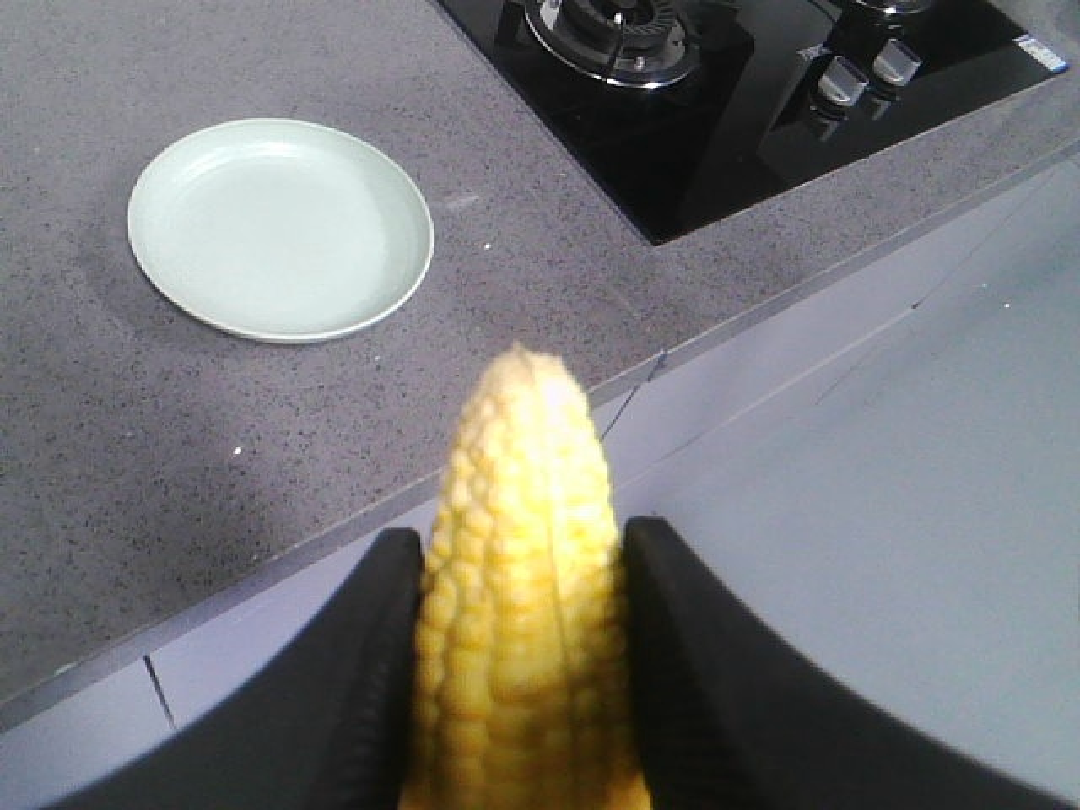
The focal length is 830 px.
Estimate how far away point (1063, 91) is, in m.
0.966
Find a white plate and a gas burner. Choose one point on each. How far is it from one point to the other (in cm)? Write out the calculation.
White plate: at (279, 228), depth ~ 55.9 cm
Gas burner: at (628, 43), depth ~ 74.7 cm
Difference across the image ~ 32.4 cm
Depth difference = 74.7 - 55.9 = 18.8 cm
Straight-line distance = sqrt(difference across the image**2 + depth difference**2) = sqrt(32.4**2 + 18.8**2) = 37.5 cm
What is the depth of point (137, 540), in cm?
43.4
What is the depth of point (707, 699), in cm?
7.3
